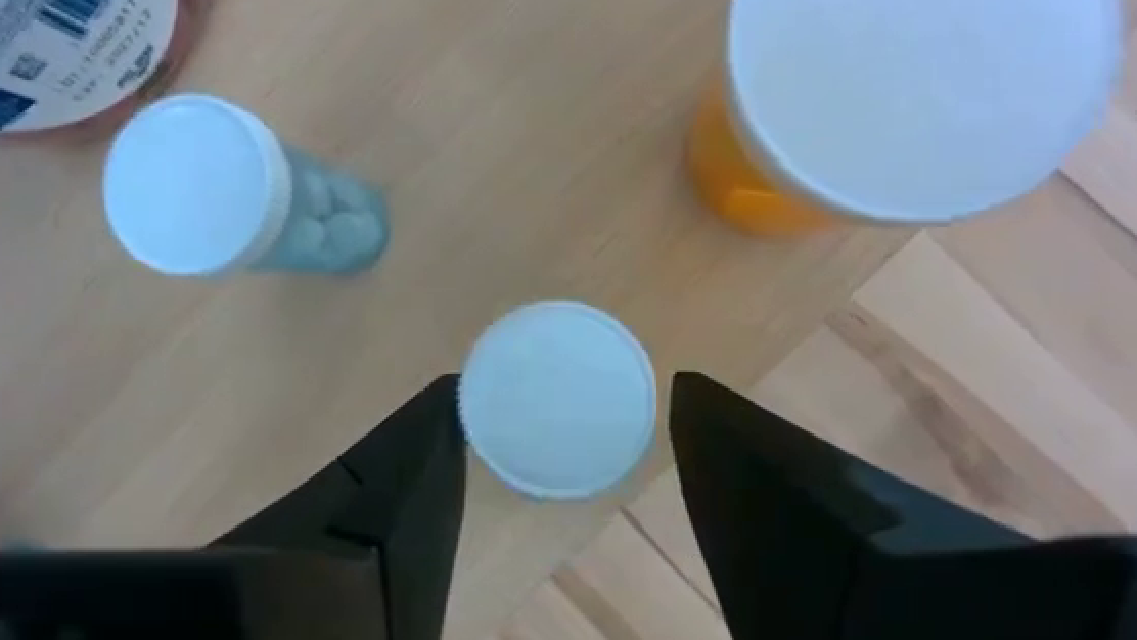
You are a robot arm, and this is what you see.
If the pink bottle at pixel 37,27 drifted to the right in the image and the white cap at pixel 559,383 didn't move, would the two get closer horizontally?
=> yes
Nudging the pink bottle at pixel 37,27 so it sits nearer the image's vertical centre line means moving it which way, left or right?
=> right
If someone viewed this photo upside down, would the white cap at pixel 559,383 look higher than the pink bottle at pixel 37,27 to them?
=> yes
